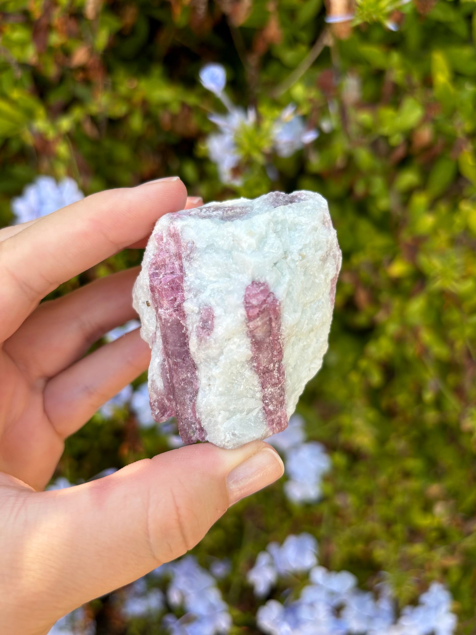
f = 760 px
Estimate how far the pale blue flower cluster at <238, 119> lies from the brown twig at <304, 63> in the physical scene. 50 mm.
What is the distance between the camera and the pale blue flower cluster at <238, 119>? 402 mm.
